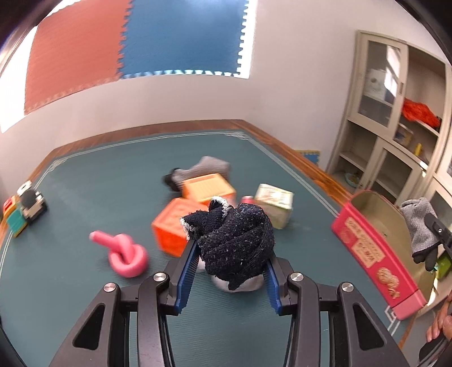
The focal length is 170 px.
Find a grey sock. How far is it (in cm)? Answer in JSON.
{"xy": [203, 166], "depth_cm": 27.4}
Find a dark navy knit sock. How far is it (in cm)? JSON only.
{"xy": [237, 240], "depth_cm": 9.9}
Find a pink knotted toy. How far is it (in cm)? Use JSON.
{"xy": [124, 253], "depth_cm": 17.5}
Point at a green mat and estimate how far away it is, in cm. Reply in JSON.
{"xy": [99, 183], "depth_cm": 30.4}
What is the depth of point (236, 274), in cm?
9.7
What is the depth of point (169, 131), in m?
0.58
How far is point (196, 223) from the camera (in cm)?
11.9
